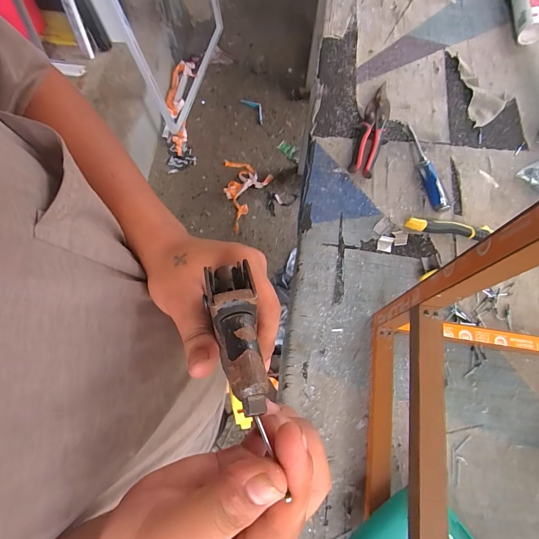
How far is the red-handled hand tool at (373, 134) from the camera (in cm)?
63.1
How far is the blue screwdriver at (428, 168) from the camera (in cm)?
60.6
